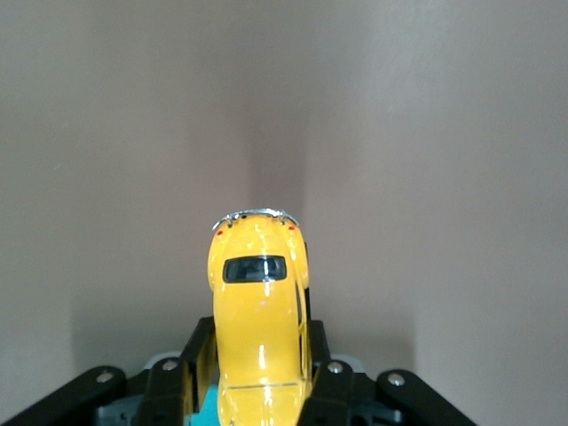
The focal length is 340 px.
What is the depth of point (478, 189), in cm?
27.5
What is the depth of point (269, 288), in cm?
14.2
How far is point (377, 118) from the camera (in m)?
0.286
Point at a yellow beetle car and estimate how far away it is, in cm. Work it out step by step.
Position in the image: (257, 265)
Opposite edges: (215, 318), (307, 316)
Span in the image = sqrt((307 - 215)^2 + (318 - 316)^2) = 92 px
True span ≈ 3.9 cm
Distance from the camera = focal length * true span / span in the image = 340 * 3.9 / 92 = 14.4 cm
